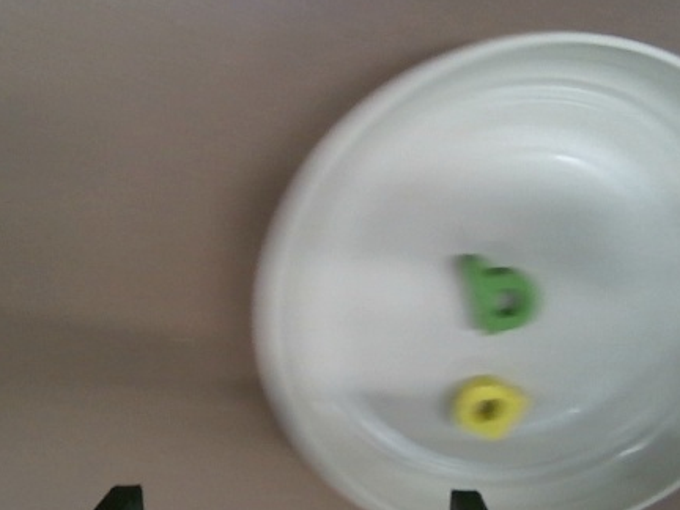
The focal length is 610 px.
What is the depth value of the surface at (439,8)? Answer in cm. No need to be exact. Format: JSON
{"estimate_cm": 22}
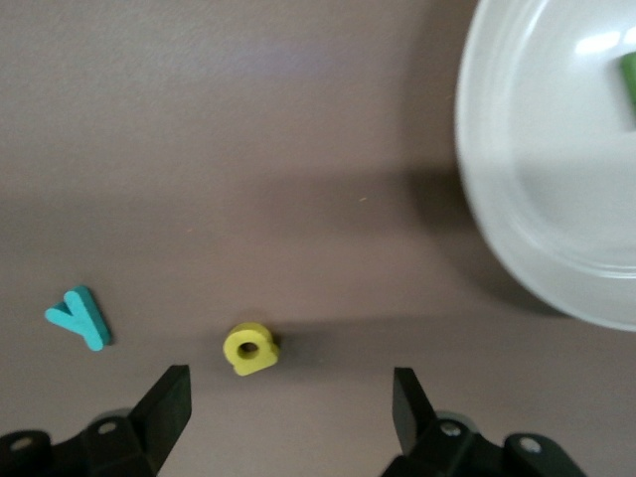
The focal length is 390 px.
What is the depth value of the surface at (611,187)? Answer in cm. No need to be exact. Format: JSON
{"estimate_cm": 17}
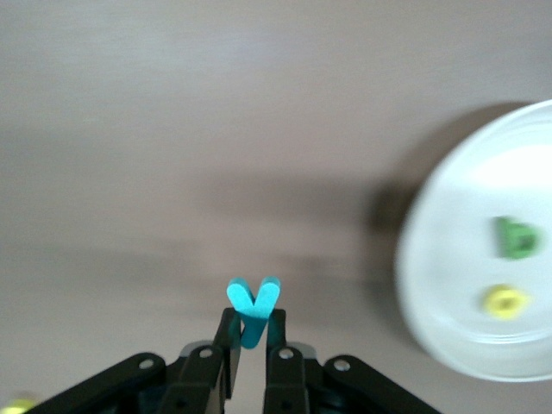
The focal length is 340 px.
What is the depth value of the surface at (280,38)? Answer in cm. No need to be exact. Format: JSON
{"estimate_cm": 20}
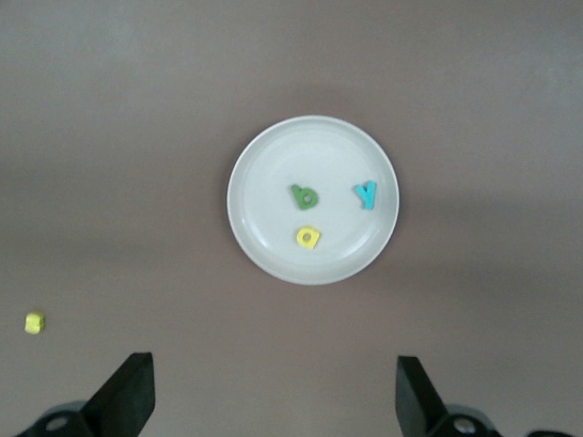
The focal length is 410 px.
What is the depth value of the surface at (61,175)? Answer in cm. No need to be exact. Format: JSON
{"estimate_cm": 51}
